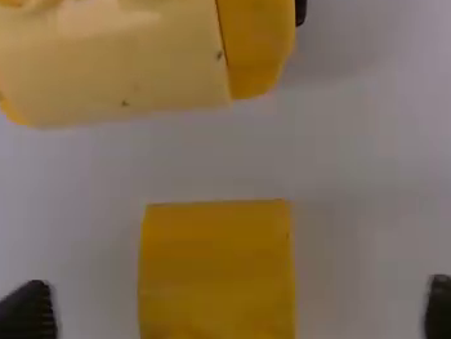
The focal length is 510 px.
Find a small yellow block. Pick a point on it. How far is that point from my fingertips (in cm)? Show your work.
Where the fingertips would meet: pixel (238, 306), depth ≈ 9.5 cm
Small yellow block: pixel (217, 250), depth ≈ 9.9 cm
Ahead = object depth − fingertip depth = 9.9 − 9.5 = 0.4 cm
Right of the fingertips ≈ -0.4 cm
Down from the fingertips ≈ -0.9 cm
Total distance = √(ahead² + right² + down²) = √(0.4² + (-0.4)² + (-0.9)²) = 1.1 cm
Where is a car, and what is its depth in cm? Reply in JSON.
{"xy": [103, 50], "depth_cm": 6.6}
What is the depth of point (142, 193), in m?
0.112
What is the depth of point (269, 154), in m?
0.110
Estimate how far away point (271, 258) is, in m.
0.097
